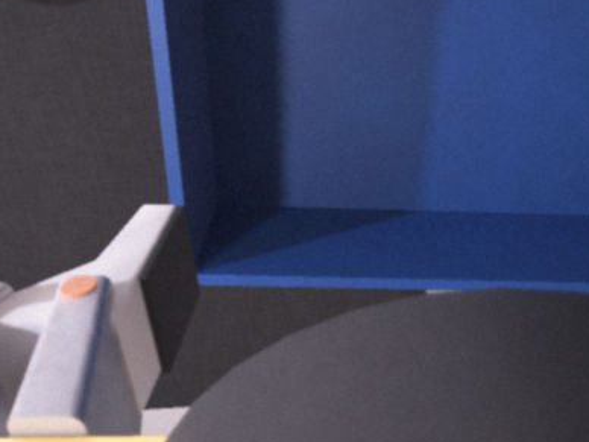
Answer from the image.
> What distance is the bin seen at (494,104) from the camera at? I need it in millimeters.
Roughly 306 millimeters from the viewpoint.
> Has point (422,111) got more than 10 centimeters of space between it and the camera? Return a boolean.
True
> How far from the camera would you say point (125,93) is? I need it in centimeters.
Point (125,93) sits about 32.1 centimeters away.
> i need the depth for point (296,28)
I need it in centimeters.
Its depth is about 29.5 centimeters.
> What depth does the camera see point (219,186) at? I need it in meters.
About 0.340 meters from the camera.
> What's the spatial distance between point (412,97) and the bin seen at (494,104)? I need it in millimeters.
~43 millimeters
